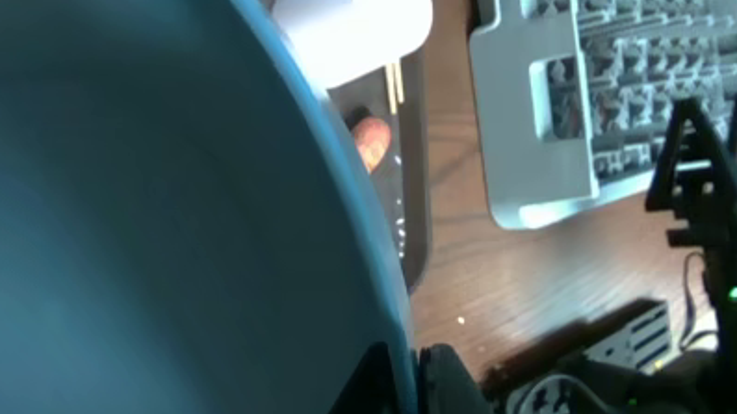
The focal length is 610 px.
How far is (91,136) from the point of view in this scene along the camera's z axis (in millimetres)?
133

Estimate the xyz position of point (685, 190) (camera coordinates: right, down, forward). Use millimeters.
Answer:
(211, -11, 387)

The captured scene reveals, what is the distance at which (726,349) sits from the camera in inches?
16.26

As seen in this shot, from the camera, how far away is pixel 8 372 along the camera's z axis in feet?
0.48

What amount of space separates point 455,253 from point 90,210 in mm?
381

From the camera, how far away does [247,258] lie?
12.9 cm

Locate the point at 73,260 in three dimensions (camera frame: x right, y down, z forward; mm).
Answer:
(-66, 12, 140)

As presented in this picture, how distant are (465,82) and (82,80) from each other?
1.322 feet

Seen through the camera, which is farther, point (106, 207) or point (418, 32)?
point (418, 32)

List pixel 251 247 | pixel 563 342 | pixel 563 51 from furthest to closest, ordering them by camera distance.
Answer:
pixel 563 342 → pixel 563 51 → pixel 251 247

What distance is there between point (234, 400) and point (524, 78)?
0.39 meters

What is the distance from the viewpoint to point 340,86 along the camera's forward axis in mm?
419

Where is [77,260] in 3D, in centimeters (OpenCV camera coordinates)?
(-6.5, 1.2, 14.0)

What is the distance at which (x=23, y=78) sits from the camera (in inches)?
5.22

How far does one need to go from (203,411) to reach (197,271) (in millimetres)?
31

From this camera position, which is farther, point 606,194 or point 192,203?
point 606,194

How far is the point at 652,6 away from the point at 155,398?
2.206ft

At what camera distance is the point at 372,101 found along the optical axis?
0.43 metres

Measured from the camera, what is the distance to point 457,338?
49.4 centimetres

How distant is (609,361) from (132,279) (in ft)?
1.78

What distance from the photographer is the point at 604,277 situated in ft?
2.07

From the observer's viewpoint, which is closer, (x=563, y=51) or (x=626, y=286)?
(x=563, y=51)

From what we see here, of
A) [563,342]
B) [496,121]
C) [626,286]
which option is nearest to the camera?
[496,121]
